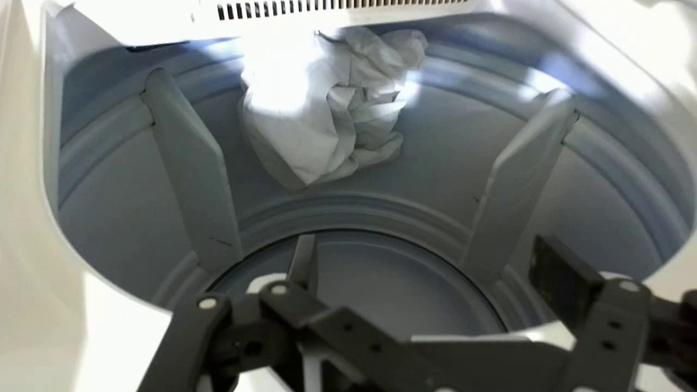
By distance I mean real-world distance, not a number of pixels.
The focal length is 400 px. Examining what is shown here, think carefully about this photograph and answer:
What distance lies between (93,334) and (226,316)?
11.2 cm

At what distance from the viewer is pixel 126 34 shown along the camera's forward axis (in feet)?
1.271

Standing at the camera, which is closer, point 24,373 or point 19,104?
point 24,373

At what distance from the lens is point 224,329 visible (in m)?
0.105

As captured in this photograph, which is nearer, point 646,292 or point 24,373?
point 646,292

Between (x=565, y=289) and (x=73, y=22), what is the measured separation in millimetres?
437

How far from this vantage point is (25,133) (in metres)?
0.249

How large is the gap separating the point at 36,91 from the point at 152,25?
15.4cm

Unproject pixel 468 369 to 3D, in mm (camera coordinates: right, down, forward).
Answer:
(25, 37, 87)

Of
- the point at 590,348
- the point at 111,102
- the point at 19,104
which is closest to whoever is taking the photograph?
the point at 590,348

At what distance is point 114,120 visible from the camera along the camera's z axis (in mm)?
523

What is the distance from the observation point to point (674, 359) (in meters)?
0.114

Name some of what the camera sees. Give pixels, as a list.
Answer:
- dryer (435,147)

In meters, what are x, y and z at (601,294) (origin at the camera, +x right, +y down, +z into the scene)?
(0.070, 0.027, 0.112)

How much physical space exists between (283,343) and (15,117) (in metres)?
0.254

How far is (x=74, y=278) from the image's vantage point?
194mm

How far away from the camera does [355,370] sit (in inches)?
3.16

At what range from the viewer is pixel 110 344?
174mm
